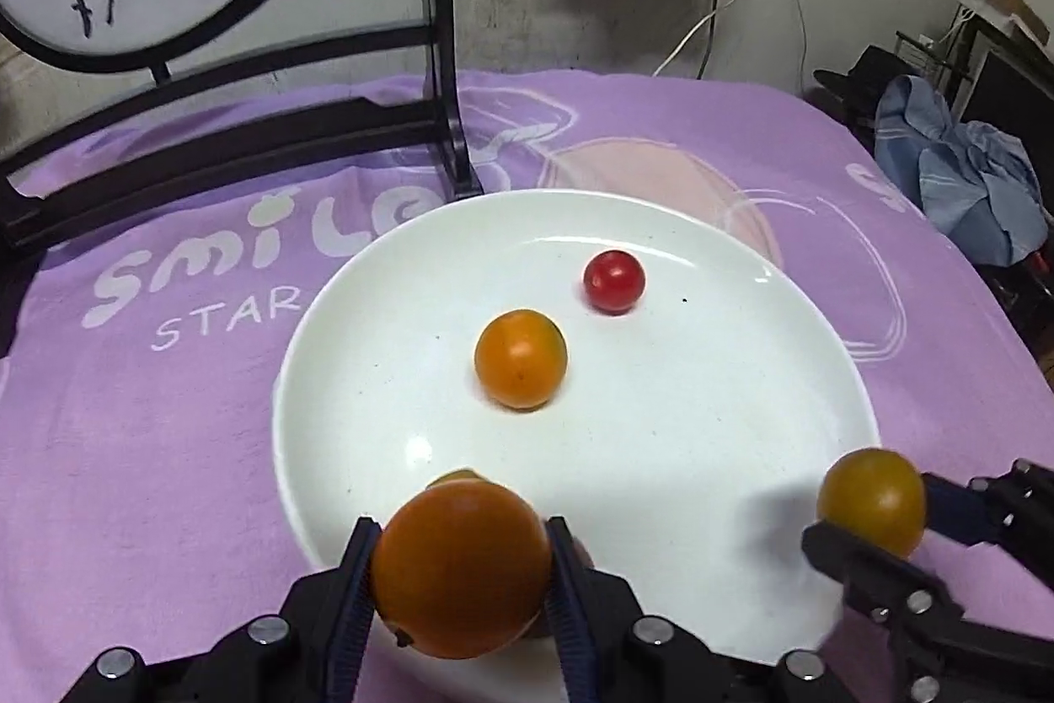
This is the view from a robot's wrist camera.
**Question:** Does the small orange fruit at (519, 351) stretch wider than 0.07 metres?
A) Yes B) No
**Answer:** B)

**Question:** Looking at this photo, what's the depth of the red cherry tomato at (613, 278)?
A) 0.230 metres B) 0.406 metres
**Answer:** A)

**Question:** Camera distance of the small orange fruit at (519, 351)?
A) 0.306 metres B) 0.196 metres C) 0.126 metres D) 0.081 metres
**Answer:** B)

